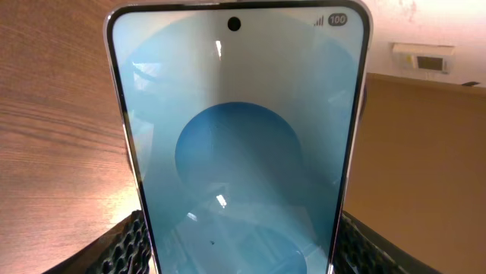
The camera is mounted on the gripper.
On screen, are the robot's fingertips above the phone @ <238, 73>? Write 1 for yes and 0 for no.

0

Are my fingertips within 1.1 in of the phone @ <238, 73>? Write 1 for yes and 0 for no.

0

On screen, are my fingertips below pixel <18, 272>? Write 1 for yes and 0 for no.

0

